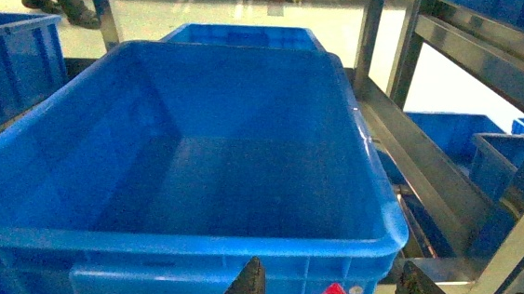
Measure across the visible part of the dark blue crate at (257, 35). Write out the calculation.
Physical size ≈ 33.1 cm
Edges: (173, 31), (317, 39)
Size in pixels = √((317 − 173)² + (39 − 31)²) = 144 px
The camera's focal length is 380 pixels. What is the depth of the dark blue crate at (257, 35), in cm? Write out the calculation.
Depth = focal length × physical size ÷ size in pixels = 380 × 33.1 ÷ 144 = 87.3 cm
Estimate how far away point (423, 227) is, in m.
0.589
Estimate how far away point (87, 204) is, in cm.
43.4
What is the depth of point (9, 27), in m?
0.762
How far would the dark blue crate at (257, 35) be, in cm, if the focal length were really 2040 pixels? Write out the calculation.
Depth = focal length × physical size ÷ size in pixels = 2040 × 33.1 ÷ 144 = 468.9 cm
